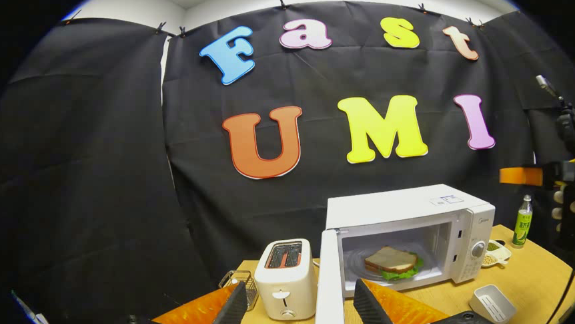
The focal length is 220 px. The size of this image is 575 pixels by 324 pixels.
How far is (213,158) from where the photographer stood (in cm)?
76.6

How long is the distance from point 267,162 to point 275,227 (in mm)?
270

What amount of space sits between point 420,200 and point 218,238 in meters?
0.728

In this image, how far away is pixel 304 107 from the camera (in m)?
0.777

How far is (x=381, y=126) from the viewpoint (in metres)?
0.741

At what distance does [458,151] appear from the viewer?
2.199 ft

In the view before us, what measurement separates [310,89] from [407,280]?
30.52 inches

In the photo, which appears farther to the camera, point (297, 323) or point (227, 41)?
point (227, 41)

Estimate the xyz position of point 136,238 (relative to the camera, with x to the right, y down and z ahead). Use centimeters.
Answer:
(-52.3, 26.1, 54.6)

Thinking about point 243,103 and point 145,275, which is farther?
point 243,103

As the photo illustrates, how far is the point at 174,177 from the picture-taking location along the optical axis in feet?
2.441

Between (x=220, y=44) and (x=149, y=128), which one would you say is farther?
(x=220, y=44)

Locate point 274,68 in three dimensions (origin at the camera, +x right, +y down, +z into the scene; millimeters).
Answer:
(-59, -433, 791)

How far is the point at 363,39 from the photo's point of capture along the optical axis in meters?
0.751

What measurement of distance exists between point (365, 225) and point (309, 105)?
0.563 meters

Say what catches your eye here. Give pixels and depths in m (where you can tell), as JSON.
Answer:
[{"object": "microwave oven", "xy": [413, 228]}, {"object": "sandwich", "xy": [391, 262], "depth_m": 0.407}, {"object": "toaster", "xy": [285, 278], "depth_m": 0.345}]

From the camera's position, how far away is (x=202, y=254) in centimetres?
73.6

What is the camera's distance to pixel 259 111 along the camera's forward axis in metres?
0.786
